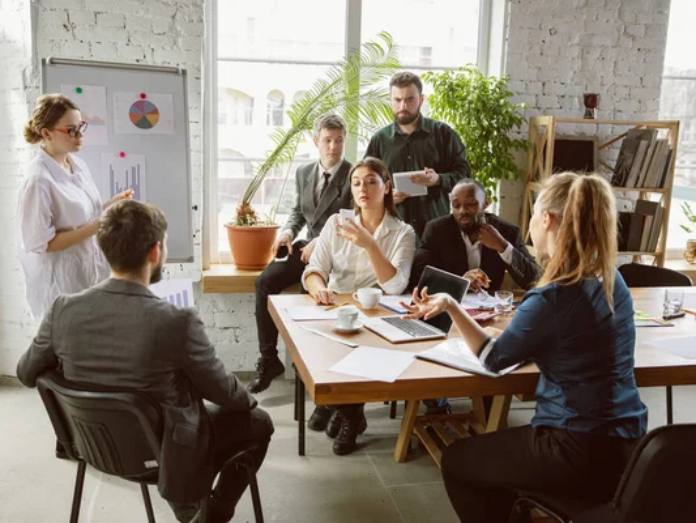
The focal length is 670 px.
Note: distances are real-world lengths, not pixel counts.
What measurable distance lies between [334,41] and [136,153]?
5.07 feet

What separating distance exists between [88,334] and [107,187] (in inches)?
82.1

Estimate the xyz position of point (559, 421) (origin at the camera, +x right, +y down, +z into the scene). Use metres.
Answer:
(0.59, 0.44, 1.87)

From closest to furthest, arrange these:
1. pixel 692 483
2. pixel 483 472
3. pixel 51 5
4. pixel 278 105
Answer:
pixel 692 483, pixel 483 472, pixel 51 5, pixel 278 105

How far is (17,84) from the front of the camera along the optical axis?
141 inches

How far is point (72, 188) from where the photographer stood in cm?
285

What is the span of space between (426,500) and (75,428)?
152cm

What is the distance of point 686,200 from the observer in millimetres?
5055

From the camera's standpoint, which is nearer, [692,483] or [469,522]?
[692,483]

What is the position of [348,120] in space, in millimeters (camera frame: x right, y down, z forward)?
(-1, -886, 4220)

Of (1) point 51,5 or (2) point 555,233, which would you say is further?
(1) point 51,5

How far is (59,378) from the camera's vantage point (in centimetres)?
176

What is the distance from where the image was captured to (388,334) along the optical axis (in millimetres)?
2340

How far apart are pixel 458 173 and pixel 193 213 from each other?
1590mm

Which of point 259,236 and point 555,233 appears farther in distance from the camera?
point 259,236

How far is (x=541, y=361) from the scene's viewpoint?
74.8 inches

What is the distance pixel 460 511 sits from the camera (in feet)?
6.57

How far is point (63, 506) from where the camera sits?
2.59m

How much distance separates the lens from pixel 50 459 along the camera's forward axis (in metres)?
2.98

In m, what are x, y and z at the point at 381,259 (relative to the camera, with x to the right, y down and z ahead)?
(0.15, -0.01, 2.92)

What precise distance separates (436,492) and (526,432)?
3.27 ft

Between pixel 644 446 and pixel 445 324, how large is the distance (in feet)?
3.19

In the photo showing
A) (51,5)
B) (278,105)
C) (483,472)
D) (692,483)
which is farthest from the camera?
(278,105)
